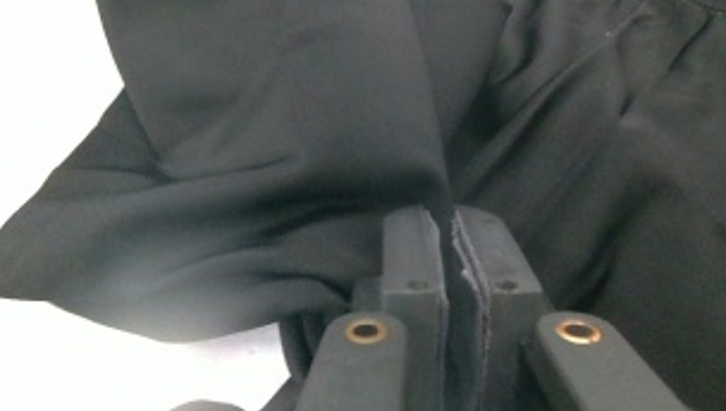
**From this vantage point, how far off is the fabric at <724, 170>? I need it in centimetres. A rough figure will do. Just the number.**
14

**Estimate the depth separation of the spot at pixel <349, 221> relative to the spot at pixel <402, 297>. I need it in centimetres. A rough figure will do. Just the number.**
4

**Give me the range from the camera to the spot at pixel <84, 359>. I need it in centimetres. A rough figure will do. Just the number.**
13

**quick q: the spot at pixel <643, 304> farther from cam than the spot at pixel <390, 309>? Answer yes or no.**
Yes.

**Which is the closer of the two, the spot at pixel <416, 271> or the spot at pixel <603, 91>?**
spot at pixel <416, 271>

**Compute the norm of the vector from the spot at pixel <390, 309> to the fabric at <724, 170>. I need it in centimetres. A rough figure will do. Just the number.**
12

